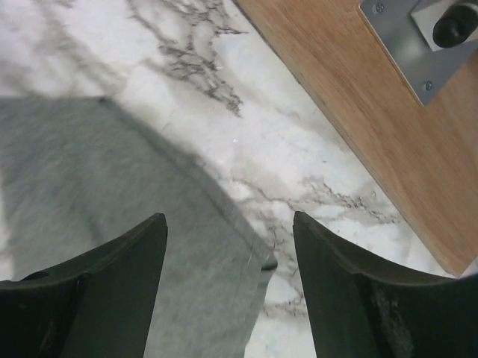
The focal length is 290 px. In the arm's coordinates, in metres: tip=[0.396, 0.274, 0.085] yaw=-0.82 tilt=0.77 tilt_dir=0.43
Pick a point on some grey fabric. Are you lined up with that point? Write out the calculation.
Grey fabric: at (85, 171)
Going straight down, the gripper lands at: (204, 193)
Error right in the picture ≈ -0.079 m
Error up in the picture ≈ 0.020 m
Picture right, in the arm's axes = (cos(yaw), sin(yaw)) = (cos(-0.82), sin(-0.82)) = (0.682, -0.731)
Picture up, in the arm's axes = (-sin(yaw), cos(yaw)) = (0.731, 0.682)
Move = error right × picture right + error up × picture up = -0.079 × (0.682, -0.731) + 0.020 × (0.731, 0.682) = (-0.039, 0.071) m
Goal = tip + move = (0.396, 0.274) + (-0.039, 0.071) = (0.357, 0.345) m
Distance to move = √((-0.039)² + 0.071²) = 0.081 m
Lined up (within 0.02 m)? 0.081 ≥ 0.02, so no
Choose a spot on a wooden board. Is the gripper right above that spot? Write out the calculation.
Wooden board: at (419, 151)
Going straight down, the gripper lands at: (204, 193)
Error right in the picture ≈ 0.185 m
Error up in the picture ≈ 0.028 m
Picture right, in the arm's axes = (cos(yaw), sin(yaw)) = (cos(-0.82), sin(-0.82)) = (0.682, -0.731)
Picture up, in the arm's axes = (-sin(yaw), cos(yaw)) = (0.731, 0.682)
Move = error right × picture right + error up × picture up = 0.185 × (0.682, -0.731) + 0.028 × (0.731, 0.682) = (0.147, -0.116) m
Goal = tip + move = (0.396, 0.274) + (0.147, -0.116) = (0.543, 0.158) m
Distance to move = √(0.147² + (-0.116)²) = 0.187 m
Lined up (within 0.02 m)? 0.187 ≥ 0.02, so no
